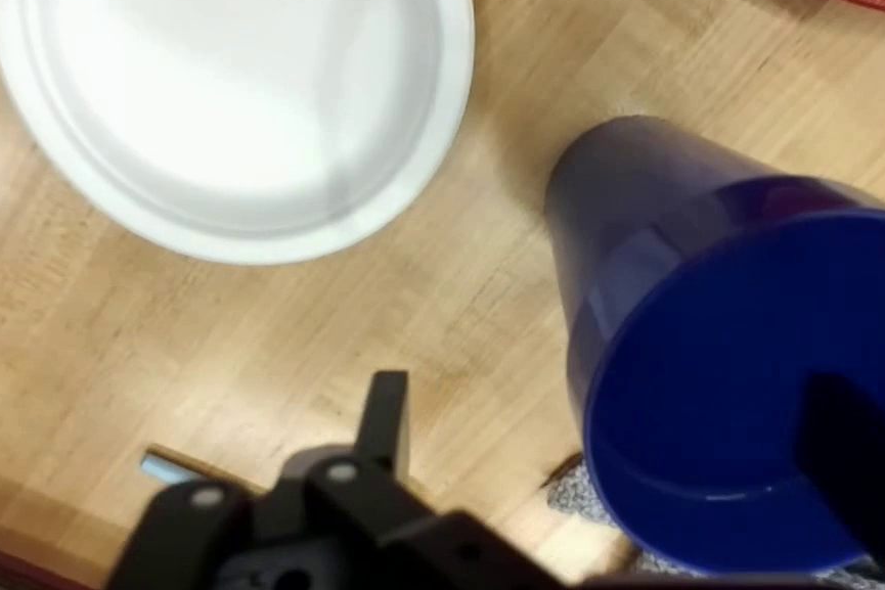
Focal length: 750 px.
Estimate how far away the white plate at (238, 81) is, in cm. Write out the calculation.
Real size ≈ 14.7 cm
Edges: (17, 107), (463, 107)
Size in the image = 463 − 17 = 446 px
Depth = focal length × real size / size in the image = 750 × 14.7 / 446 = 24.7 cm
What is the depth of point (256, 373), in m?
0.317
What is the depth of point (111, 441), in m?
0.330
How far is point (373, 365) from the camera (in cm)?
31.7
